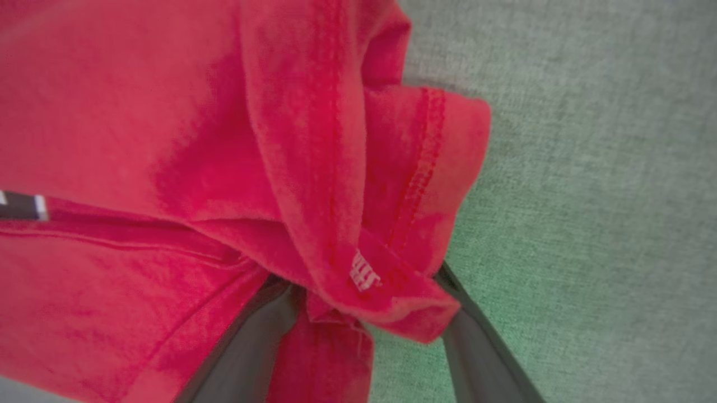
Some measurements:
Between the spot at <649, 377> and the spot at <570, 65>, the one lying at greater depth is the spot at <649, 377>.
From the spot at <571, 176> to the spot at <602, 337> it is 6.0 cm.
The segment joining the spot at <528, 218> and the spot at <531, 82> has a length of 4.0 cm.
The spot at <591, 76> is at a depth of 7.5 cm.
